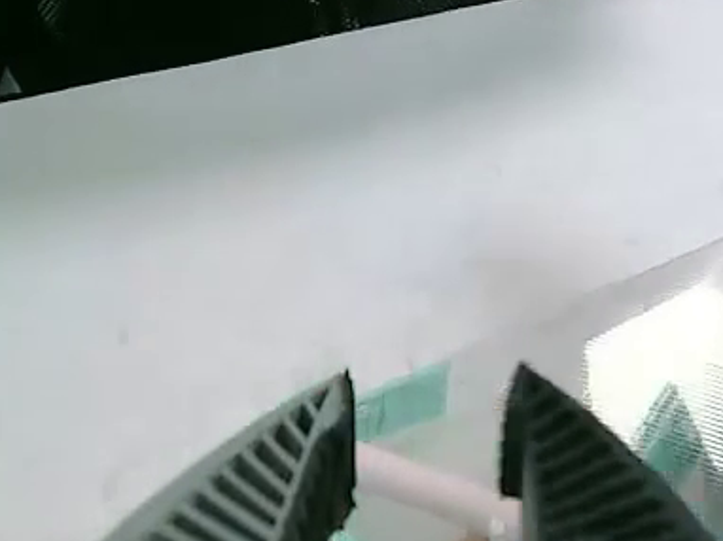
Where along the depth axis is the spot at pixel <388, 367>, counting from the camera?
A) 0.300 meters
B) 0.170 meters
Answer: A)
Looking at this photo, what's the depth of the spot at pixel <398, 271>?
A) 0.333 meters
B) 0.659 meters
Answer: A)
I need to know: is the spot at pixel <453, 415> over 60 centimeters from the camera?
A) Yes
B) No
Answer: B)
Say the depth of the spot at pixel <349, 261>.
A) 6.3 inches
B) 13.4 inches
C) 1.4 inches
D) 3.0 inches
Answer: B)
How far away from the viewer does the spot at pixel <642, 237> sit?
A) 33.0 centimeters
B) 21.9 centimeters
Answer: A)
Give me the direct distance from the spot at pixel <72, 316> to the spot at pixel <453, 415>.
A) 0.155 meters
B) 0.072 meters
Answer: A)
